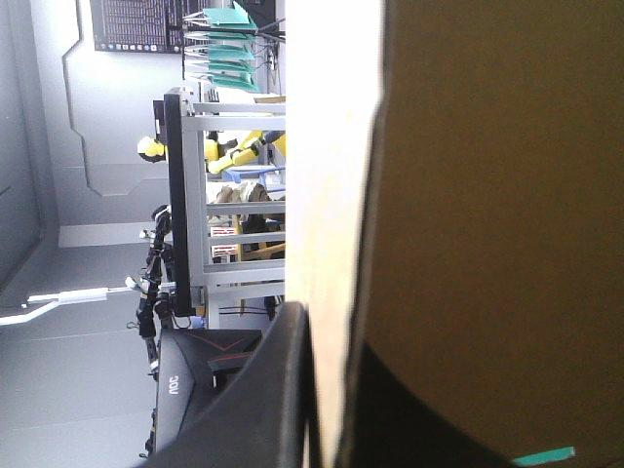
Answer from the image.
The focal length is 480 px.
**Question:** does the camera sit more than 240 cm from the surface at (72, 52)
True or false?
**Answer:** True

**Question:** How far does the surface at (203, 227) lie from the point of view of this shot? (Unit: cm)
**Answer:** 192.7

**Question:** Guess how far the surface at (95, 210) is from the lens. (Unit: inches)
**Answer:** 240.3

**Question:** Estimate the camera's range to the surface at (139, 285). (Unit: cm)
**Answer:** 218.2

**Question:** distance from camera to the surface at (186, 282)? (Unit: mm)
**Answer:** 1959

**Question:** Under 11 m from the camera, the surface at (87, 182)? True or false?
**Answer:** True

